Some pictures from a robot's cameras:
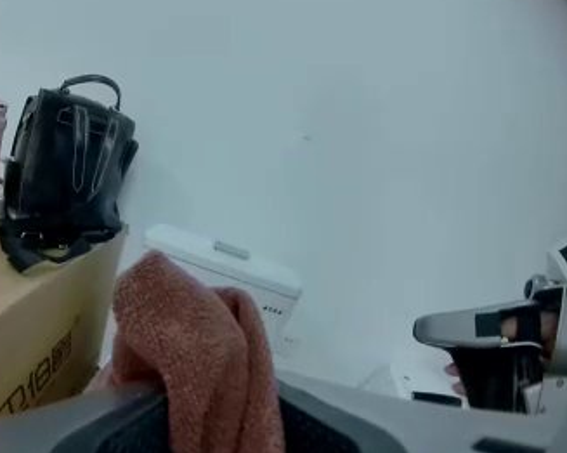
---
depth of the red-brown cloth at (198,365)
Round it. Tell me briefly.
The red-brown cloth at (198,365) sits about 0.07 m away.

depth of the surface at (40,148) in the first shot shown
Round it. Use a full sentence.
The surface at (40,148) in the first shot shown sits about 0.34 m away.

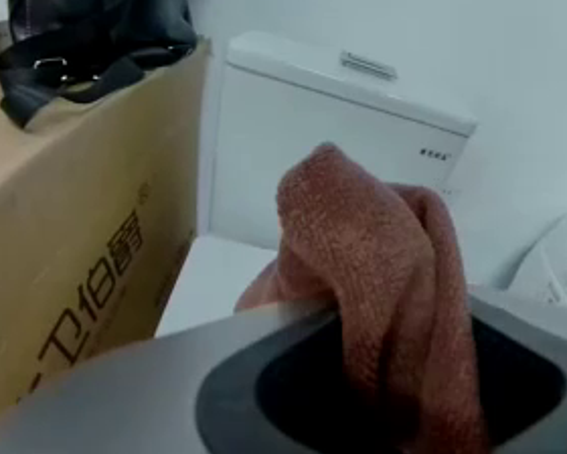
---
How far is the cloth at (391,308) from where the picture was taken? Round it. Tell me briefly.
It's roughly 0.08 m from the lens.

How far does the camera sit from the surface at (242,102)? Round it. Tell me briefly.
That's 0.39 m.

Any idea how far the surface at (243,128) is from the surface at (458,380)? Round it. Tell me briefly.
My estimate is 0.40 m.

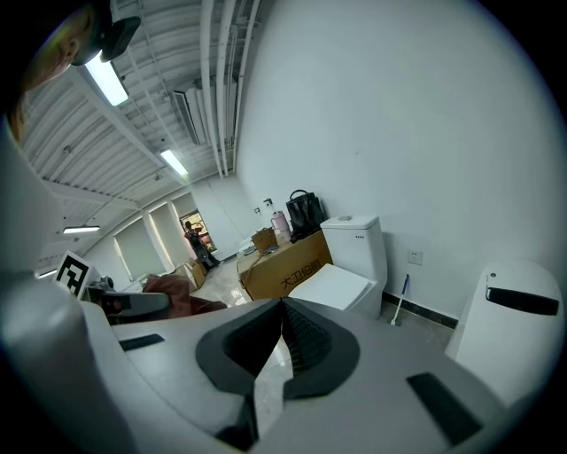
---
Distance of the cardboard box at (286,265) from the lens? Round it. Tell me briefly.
I'd say 0.92 m.

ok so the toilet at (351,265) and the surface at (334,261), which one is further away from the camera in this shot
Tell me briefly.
The surface at (334,261) is deeper.

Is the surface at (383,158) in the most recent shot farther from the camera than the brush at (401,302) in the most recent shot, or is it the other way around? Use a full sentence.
The brush at (401,302) in the most recent shot is farther.

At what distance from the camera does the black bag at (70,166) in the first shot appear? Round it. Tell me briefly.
I'd estimate 0.38 m.

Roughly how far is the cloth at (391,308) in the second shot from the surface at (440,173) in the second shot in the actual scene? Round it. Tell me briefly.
roughly 0.39 m

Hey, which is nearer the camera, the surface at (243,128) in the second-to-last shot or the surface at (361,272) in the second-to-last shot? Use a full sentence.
It looks like the surface at (361,272) in the second-to-last shot is nearer.

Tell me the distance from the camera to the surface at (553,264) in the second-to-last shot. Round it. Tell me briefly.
Roughly 0.60 m from the viewpoint.

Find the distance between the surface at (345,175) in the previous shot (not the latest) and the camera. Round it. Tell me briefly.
Close to 0.09 m.

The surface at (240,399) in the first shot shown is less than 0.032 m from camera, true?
No

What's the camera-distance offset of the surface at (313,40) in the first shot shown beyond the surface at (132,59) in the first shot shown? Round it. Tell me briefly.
Around 0.09 m, I think.

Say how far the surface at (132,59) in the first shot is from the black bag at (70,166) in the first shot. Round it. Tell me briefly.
Roughly 0.39 m in a straight line.

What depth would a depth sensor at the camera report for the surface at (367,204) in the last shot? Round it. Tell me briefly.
Its depth is about 0.71 m.

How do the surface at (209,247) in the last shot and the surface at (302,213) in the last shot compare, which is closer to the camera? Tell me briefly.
The surface at (302,213) in the last shot is nearer.

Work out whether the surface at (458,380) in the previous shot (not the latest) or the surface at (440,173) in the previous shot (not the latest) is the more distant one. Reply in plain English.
Looks like the surface at (440,173) in the previous shot (not the latest).

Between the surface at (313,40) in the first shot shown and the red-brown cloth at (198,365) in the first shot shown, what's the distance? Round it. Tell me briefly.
Roughly 0.82 m in a straight line.

